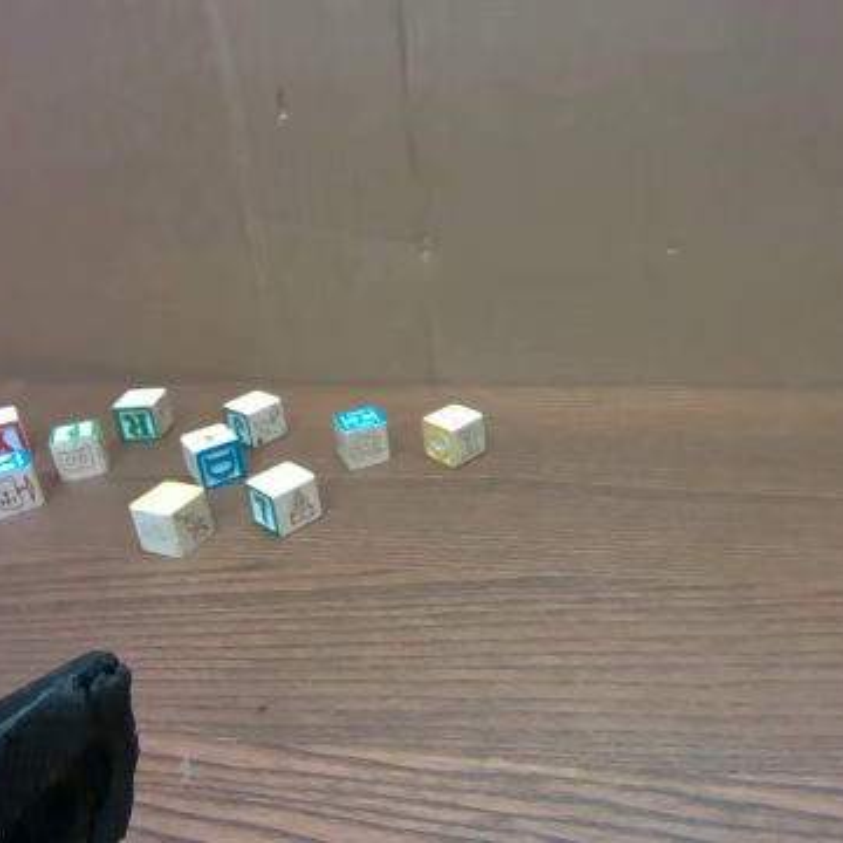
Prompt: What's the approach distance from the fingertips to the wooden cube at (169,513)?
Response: ~294 millimeters.

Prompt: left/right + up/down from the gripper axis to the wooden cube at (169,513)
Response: 206 millimeters to the left, then 156 millimeters down.

